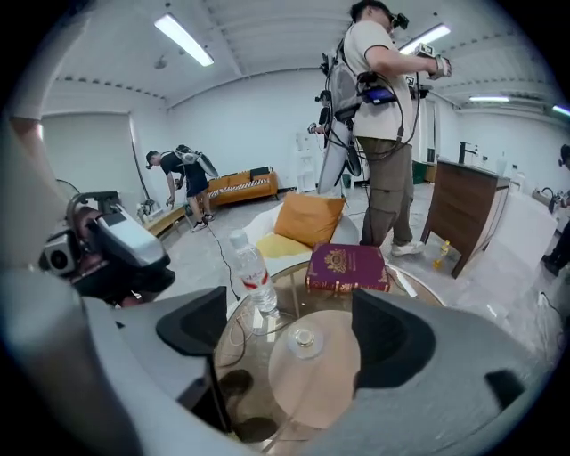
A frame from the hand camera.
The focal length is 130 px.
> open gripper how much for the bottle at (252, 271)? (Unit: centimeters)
5.7
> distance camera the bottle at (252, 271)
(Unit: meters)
0.249
